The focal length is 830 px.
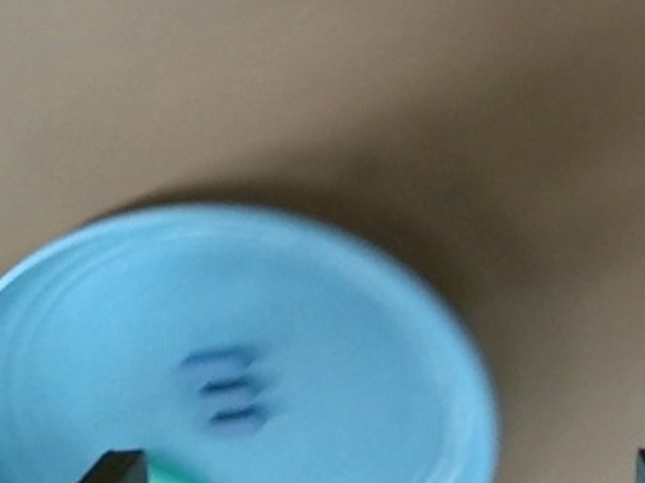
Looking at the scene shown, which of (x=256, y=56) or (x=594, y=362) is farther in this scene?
(x=594, y=362)

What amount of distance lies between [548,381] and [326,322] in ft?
0.297

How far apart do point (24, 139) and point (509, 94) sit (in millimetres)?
162

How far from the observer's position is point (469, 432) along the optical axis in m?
0.307

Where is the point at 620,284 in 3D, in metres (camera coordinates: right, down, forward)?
(0.110, 0.016, 0.295)

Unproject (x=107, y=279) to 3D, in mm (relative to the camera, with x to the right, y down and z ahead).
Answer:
(-72, 12, 299)

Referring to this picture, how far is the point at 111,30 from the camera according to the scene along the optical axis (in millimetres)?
268

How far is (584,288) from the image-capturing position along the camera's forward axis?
0.298 meters

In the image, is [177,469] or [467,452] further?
[177,469]

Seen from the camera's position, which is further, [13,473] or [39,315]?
[13,473]

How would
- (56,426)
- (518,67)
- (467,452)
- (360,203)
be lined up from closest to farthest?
(518,67)
(360,203)
(467,452)
(56,426)

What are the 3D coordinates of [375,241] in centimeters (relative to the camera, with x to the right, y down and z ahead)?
(2.0, 0.0, 29.5)

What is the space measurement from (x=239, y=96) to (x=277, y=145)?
21 millimetres

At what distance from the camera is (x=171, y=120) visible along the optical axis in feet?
0.919

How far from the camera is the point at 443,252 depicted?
0.295m

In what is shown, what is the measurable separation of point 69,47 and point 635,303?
0.216 meters

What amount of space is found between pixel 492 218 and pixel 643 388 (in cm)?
9.8

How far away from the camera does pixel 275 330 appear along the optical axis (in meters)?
0.307

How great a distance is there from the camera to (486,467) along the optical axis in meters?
0.305

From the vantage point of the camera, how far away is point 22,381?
1.052 feet

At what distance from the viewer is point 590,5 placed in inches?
9.80

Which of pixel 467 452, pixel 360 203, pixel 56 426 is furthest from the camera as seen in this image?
pixel 56 426
